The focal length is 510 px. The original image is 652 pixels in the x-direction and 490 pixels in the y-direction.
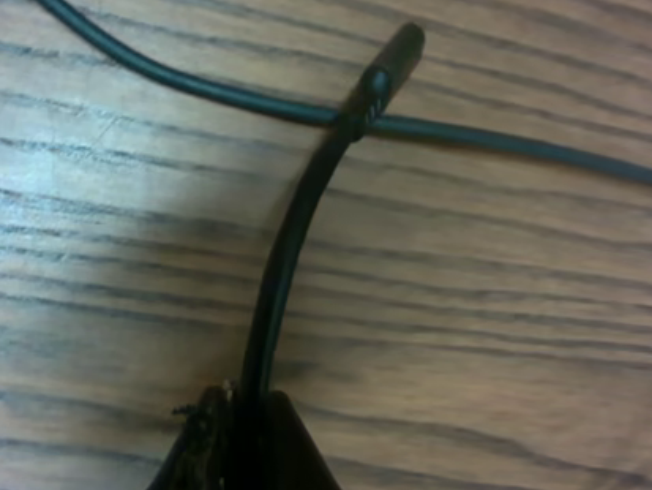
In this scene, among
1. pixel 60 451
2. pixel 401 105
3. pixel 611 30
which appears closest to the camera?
pixel 60 451

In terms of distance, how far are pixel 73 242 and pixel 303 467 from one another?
7.1 centimetres

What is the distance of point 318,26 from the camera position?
4.78 inches

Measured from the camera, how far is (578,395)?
0.493 ft

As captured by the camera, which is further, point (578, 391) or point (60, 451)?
point (578, 391)

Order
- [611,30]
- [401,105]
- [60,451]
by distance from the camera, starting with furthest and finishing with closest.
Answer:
[611,30], [401,105], [60,451]

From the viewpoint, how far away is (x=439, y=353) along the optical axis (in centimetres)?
13.6

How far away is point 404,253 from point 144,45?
0.259 ft

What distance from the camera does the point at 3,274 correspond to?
100mm

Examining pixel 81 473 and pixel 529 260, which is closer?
pixel 81 473

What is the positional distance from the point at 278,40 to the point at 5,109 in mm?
63

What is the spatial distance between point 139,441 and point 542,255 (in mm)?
112

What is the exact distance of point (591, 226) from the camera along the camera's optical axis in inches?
5.89

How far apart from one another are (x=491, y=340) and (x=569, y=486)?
48mm

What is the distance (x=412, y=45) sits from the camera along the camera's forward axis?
0.128 m

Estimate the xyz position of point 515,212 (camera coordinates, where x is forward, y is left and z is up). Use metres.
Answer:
(0.141, -0.049, 0.009)

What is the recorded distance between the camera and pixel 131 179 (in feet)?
0.355

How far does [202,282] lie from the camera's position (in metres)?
0.115

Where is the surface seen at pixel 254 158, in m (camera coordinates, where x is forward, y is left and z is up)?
(0.118, 0.017, 0.020)

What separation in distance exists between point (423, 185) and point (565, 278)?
0.160ft

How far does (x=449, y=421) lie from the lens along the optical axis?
0.450 ft

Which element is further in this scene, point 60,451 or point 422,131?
point 422,131

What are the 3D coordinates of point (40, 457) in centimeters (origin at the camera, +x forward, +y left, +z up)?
(10.4, 6.2, -4.6)
